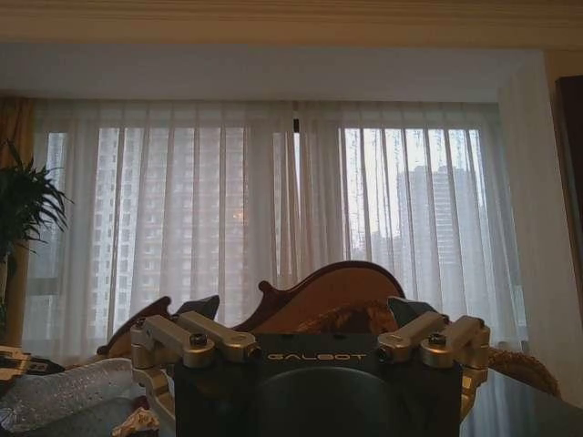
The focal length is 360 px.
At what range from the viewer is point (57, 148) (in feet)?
8.891

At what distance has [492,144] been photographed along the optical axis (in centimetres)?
292.0

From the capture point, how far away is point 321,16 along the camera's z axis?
1935mm

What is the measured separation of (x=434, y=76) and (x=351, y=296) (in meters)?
1.502

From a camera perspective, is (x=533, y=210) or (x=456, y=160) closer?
(x=533, y=210)

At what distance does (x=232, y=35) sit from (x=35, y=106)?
69.84 inches

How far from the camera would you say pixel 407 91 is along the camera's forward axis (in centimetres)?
248.4

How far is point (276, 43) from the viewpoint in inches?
75.92

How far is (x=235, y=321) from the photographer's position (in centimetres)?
252.6

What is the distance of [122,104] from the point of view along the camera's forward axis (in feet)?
9.123

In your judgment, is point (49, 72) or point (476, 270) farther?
point (476, 270)

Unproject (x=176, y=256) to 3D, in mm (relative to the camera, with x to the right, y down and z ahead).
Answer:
(-815, 258, 2607)

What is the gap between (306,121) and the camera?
2.874 meters

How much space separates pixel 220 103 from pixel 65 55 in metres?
1.099

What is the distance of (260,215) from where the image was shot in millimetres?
2701

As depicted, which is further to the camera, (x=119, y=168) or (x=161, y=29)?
(x=119, y=168)

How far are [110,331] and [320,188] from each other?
184.3 cm

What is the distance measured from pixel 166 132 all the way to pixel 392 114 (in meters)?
1.818

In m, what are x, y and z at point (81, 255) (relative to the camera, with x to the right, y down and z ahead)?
(-1.502, 0.250, 2.580)

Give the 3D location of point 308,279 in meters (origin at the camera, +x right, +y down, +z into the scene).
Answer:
(0.118, 0.333, 2.049)

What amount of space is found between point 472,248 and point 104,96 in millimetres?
2964
